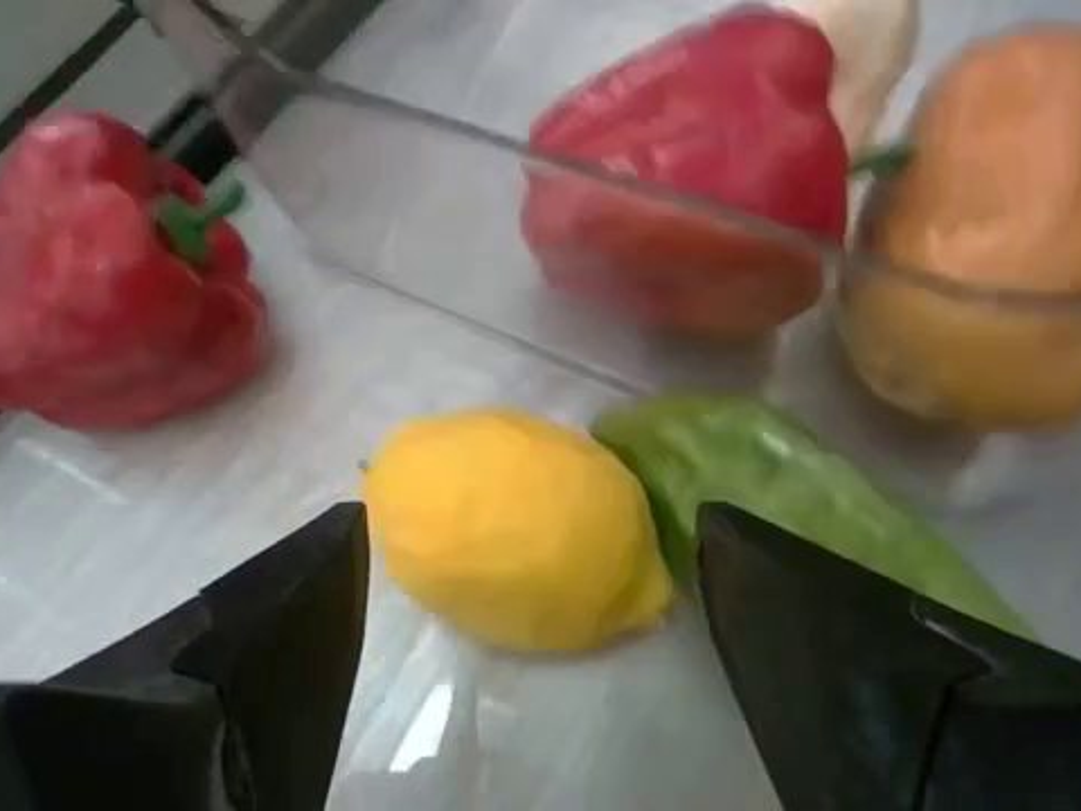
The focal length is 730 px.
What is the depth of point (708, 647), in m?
0.17
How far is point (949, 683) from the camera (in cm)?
5.8
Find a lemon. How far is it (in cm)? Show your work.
Location: (510, 519)
Endpoints: (388, 569), (642, 491)
Apparent size = √((642 - 388)² + (569 - 491)²) = 266 px
Physical size ≈ 5.6 cm
Distance = focal length · physical size / apparent size = 730 · 5.6 / 266 = 15.4 cm
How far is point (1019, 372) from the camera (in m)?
0.15
